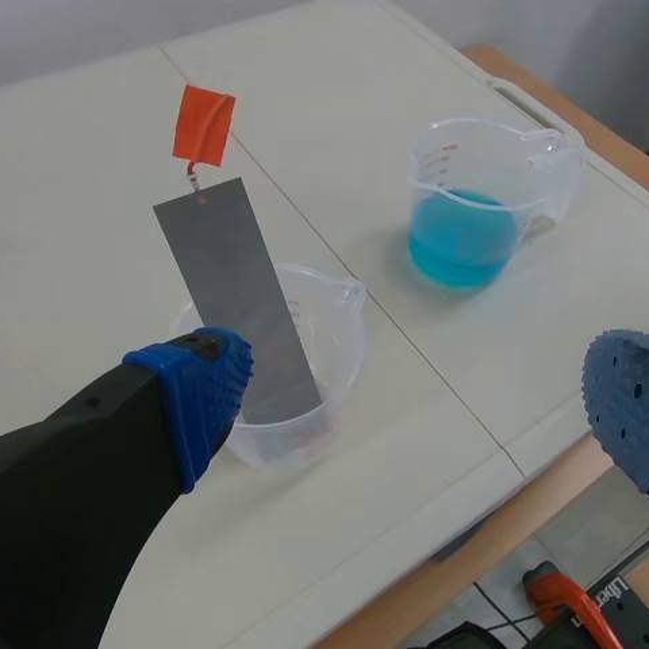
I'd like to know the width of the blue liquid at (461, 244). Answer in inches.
Around 2.8 inches.
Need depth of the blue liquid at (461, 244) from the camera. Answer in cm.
Around 34.2 centimeters.
